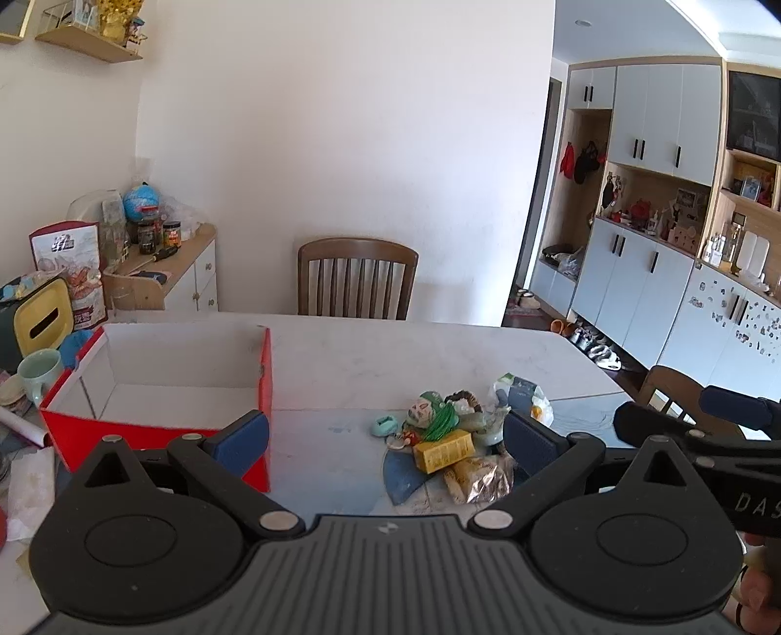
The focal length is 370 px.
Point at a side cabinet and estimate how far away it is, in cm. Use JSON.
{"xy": [190, 276], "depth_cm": 94.8}
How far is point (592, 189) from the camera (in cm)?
271.7
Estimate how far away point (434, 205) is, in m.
1.387
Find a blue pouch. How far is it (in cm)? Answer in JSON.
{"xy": [400, 476], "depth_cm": 42.9}
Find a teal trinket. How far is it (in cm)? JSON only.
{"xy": [384, 424], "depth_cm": 48.4}
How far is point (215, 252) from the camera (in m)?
1.239
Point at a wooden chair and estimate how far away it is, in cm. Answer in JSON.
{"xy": [358, 278], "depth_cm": 139.5}
